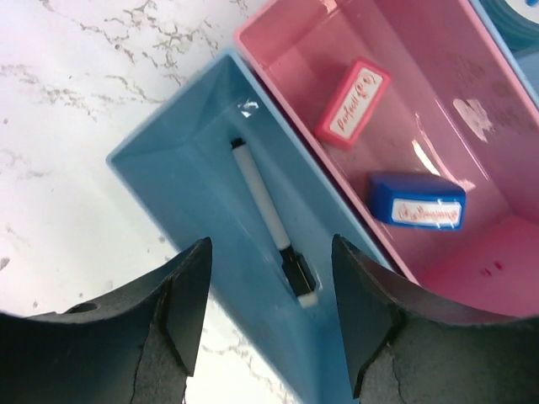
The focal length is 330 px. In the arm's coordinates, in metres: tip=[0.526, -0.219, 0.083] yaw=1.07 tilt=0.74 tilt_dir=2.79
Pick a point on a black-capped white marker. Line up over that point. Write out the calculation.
Black-capped white marker: pixel (300, 278)
Going straight down, the gripper lands at: (284, 217)
Gap right in the picture ~ 0.010 m
Gap up in the picture ~ -0.038 m
Picture right, in the arm's axes = (cos(yaw), sin(yaw)) = (cos(1.07), sin(1.07)) = (0.480, 0.877)
Picture up, in the arm's axes = (-sin(yaw), cos(yaw)) = (-0.877, 0.480)
Move = gap right * picture right + gap up * picture up = 0.010 * (0.480, 0.877) + (-0.038) * (-0.877, 0.480) = (0.038, -0.009) m
New position = tip + move = (0.526, -0.219) + (0.038, -0.009) = (0.564, -0.228) m
Length of the move = sqrt(0.038**2 + (-0.009)**2) = 0.039 m
Lined up before the move (within 0.02 m)? 0.039 >= 0.02, so no
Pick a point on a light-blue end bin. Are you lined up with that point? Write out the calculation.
Light-blue end bin: pixel (177, 164)
Going straight down, the gripper lands at: (284, 217)
Gap right in the picture ~ -0.061 m
Gap up in the picture ~ 0.034 m
Picture right, in the arm's axes = (cos(yaw), sin(yaw)) = (cos(1.07), sin(1.07)) = (0.480, 0.877)
Picture up, in the arm's axes = (-sin(yaw), cos(yaw)) = (-0.877, 0.480)
Move = gap right * picture right + gap up * picture up = -0.061 * (0.480, 0.877) + 0.034 * (-0.877, 0.480) = (-0.059, -0.037) m
New position = tip + move = (0.526, -0.219) + (-0.059, -0.037) = (0.467, -0.256) m
Length of the move = sqrt((-0.059)**2 + (-0.037)**2) = 0.070 m
Lined up (within 0.02 m)? 0.070 >= 0.02, so no
